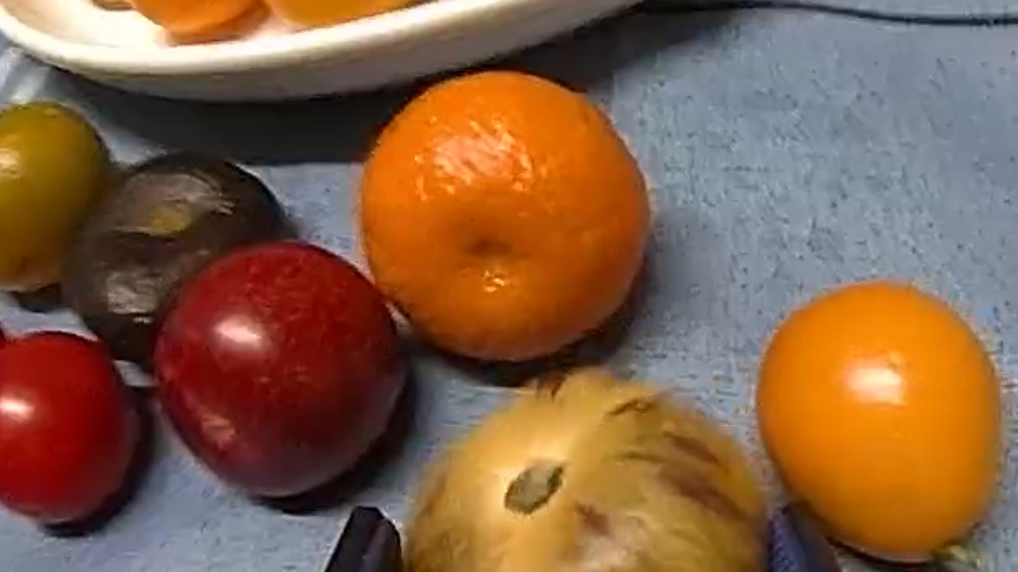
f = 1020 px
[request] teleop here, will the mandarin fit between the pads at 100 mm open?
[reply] yes
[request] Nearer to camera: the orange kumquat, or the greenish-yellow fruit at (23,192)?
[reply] That would be the orange kumquat.
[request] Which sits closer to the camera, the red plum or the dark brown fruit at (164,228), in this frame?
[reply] The red plum is the nearer one.
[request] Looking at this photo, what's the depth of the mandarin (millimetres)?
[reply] I'd say 145 mm.
